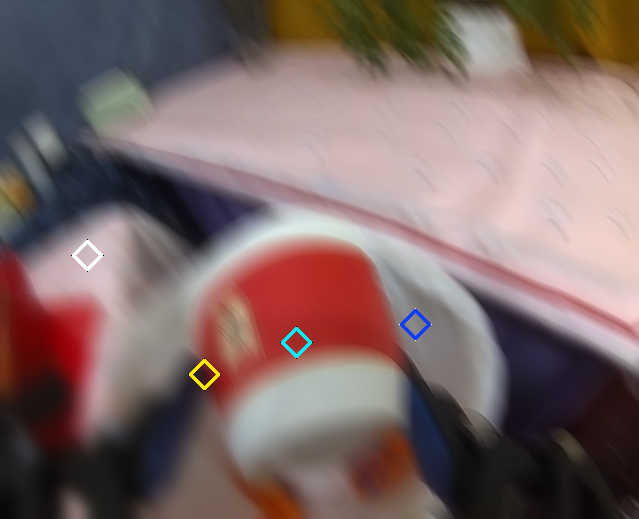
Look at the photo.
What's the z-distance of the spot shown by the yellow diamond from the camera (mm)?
About 105 mm.
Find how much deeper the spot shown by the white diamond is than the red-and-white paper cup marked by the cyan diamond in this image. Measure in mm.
About 272 mm.
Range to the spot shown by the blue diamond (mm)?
About 245 mm.
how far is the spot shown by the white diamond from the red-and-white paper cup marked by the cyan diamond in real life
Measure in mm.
About 398 mm.
